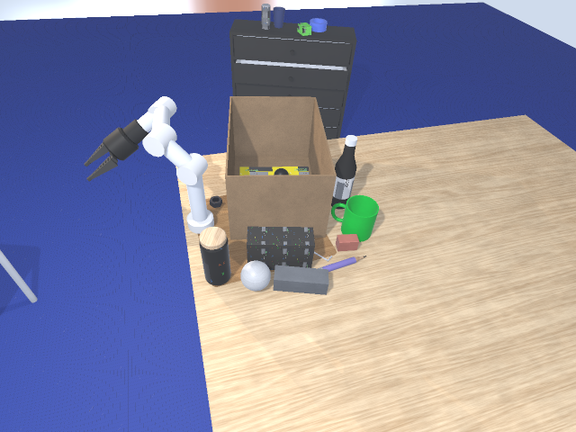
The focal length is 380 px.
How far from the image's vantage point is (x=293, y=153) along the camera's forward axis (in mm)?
1292

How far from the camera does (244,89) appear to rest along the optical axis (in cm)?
253.0

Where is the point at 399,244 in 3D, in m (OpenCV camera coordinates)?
(0.307, 0.078, 1.041)

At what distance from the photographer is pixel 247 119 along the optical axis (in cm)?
118.5

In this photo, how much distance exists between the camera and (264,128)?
1213 mm

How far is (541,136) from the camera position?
148.2cm

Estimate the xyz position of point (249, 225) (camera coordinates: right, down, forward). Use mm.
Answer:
(-100, 25, 985)

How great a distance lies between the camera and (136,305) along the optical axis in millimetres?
1789

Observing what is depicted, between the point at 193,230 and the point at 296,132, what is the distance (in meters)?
0.473

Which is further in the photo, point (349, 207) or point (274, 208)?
point (349, 207)

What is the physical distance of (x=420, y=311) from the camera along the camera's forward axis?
89.3 centimetres

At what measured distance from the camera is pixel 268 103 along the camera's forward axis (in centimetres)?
115.1

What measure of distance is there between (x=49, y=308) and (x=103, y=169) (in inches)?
44.32

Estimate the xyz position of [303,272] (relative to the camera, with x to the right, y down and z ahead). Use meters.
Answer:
(0.038, 0.135, 0.902)

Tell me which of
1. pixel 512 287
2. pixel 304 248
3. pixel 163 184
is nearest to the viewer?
pixel 304 248

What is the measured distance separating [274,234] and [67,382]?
1235 millimetres

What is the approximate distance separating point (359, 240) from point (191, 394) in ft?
3.289

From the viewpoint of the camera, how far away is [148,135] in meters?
0.844

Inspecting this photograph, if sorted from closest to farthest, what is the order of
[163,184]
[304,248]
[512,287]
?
[304,248]
[512,287]
[163,184]

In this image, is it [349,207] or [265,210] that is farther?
[349,207]

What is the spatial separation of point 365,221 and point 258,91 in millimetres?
1816

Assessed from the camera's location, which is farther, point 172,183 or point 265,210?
point 172,183

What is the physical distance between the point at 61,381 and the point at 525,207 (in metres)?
1.836
